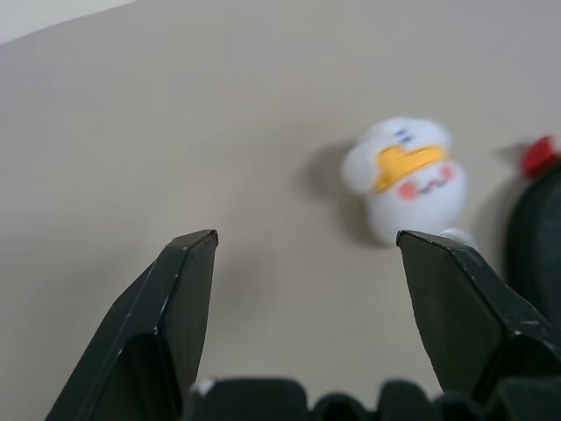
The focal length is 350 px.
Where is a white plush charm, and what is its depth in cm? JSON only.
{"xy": [400, 167], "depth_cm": 17.2}
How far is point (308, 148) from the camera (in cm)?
21.7
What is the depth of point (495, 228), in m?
0.187
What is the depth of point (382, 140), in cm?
18.1
